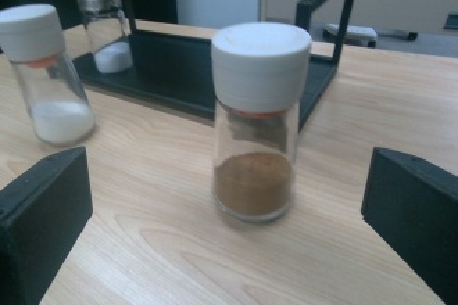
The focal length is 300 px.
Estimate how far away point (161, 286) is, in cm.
17.7
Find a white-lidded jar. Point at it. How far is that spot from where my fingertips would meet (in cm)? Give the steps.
Where the fingertips would meet: at (223, 156), depth ≈ 11.2 cm
White-lidded jar: at (260, 49), depth ≈ 14.0 cm
Ahead = object depth − fingertip depth = 14.0 − 11.2 = 2.8 cm
Right of the fingertips ≈ 1.9 cm
Down from the fingertips ≈ -4.8 cm
Straight-line distance = √(ahead² + right² + down²) = √(2.8² + 1.9² + (-4.8)²) = 5.9 cm
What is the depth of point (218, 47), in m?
0.15
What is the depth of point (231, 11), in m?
1.69
